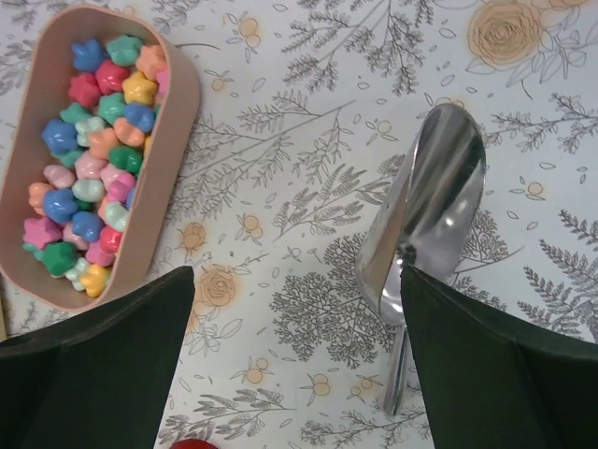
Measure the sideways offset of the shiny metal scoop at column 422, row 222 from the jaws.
Right: 0.062 meters
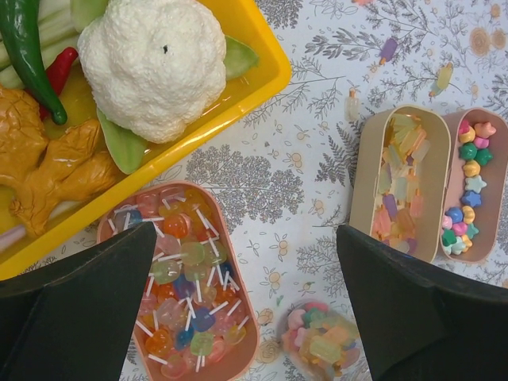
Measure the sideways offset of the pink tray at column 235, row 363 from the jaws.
Left: 0.010 meters
